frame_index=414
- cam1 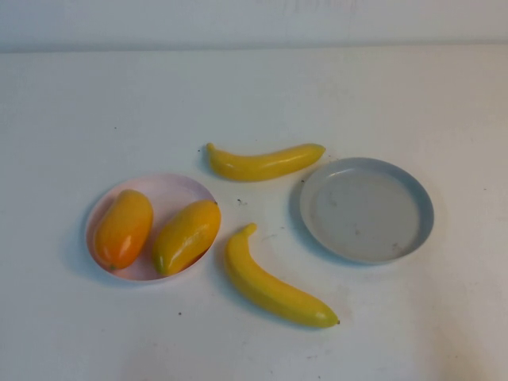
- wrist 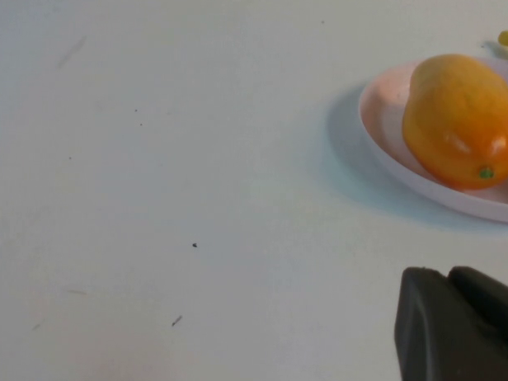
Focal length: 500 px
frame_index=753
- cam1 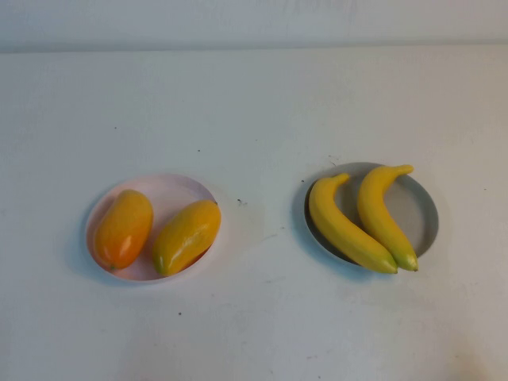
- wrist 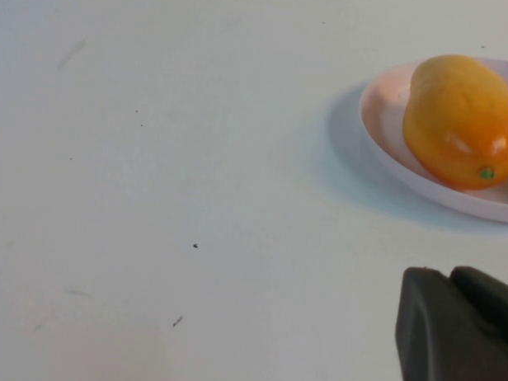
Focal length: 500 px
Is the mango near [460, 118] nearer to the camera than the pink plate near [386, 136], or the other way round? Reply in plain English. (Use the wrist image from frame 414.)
the mango

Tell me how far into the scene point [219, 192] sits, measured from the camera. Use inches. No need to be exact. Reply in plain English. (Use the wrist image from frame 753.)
Roughly 13 inches.

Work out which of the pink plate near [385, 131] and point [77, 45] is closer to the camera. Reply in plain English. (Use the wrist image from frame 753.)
Going with the pink plate near [385, 131].

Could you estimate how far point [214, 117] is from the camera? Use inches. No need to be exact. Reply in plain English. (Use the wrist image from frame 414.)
I'd estimate 15 inches.

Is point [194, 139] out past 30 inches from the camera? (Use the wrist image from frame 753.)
Nope.

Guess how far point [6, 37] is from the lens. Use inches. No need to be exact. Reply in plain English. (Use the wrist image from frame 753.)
I'd say 20 inches.

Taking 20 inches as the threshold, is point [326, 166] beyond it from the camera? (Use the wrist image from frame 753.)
Nope.

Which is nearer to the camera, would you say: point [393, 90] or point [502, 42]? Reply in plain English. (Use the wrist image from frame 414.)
It's point [393, 90].

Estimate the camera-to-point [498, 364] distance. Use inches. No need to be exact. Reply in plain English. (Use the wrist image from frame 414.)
It's 3 inches away.

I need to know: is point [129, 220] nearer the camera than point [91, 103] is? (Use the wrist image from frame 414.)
Yep.

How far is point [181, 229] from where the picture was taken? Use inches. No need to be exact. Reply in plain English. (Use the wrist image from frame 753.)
It's 12 inches away.

